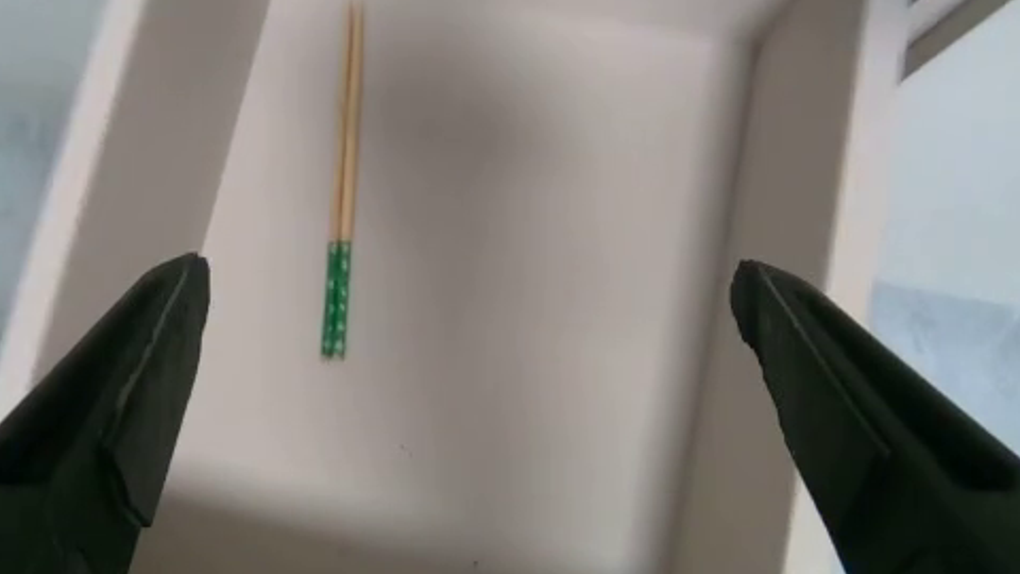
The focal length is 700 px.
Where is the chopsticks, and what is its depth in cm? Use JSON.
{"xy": [338, 183], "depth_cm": 42.9}
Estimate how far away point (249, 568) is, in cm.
41.9
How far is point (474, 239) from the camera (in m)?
0.421
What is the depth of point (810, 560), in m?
0.260
